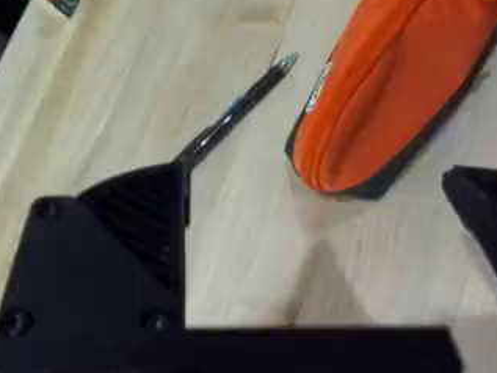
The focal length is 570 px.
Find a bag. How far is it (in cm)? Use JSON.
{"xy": [405, 43], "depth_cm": 34.4}
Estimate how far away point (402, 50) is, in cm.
34.5
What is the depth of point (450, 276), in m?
0.358
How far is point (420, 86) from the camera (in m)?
0.357
